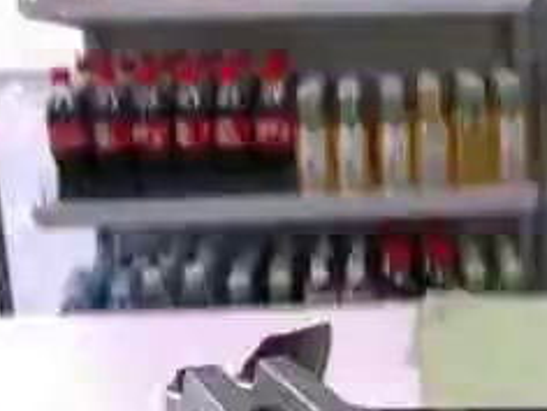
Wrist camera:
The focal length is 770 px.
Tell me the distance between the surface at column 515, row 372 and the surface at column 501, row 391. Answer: 0.1 ft
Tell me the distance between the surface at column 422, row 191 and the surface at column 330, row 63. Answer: 1.3 ft
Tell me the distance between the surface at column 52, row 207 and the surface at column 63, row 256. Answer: 1.8 ft
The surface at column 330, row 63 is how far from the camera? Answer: 5.3 ft
